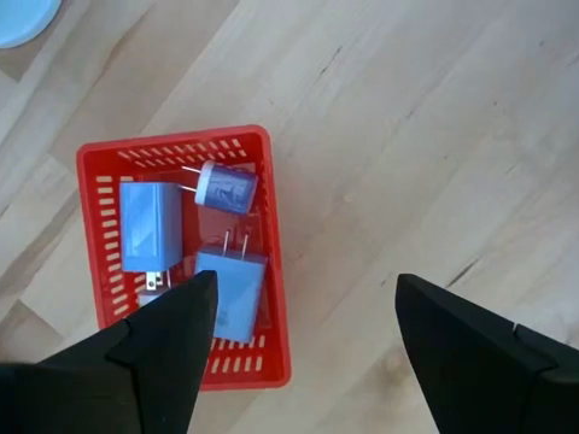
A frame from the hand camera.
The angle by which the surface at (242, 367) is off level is 80 deg.
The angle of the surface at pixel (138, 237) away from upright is 87 deg.
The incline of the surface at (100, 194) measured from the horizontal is 78 deg.
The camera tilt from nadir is 5 deg.
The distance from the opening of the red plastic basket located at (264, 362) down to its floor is 56 millimeters.
